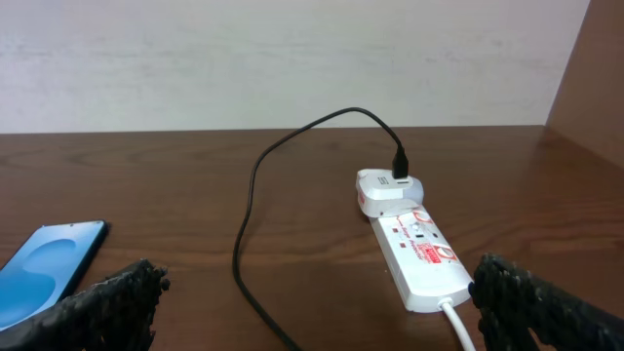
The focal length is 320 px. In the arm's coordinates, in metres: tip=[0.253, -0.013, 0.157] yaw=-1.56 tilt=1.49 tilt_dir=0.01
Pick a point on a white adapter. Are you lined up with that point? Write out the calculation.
White adapter: at (387, 190)
Where the gripper would land if it went straight down: below the image
Gap right in the image ~ 0.083 m
Gap up in the image ~ 0.226 m
Image right, in the arm's axes = (cos(yaw), sin(yaw)) = (cos(-1.56), sin(-1.56)) = (0.011, -1.000)
Image up, in the arm's axes = (-sin(yaw), cos(yaw)) = (1.000, 0.011)
Move = gap right * image right + gap up * image up = 0.083 * (0.011, -1.000) + 0.226 * (1.000, 0.011) = (0.227, -0.081) m
New position = tip + move = (0.253, -0.013) + (0.227, -0.081) = (0.480, -0.094) m
Distance to move = sqrt(0.227**2 + (-0.081)**2) = 0.241 m
Lined up (within 0.02 m)? 0.241 >= 0.02, so no
